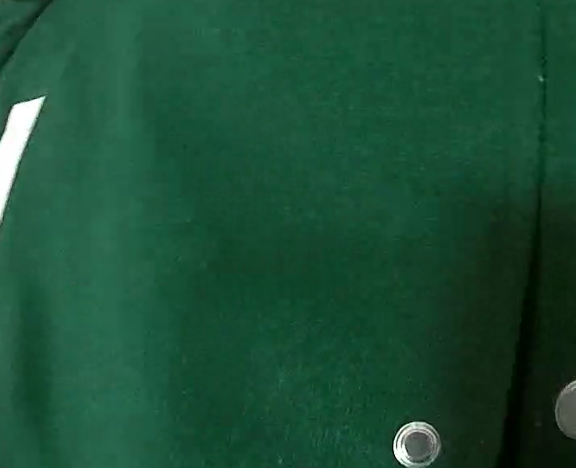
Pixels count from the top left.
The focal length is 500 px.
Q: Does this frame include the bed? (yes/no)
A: no
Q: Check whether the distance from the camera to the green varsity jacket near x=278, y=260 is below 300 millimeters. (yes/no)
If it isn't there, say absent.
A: yes
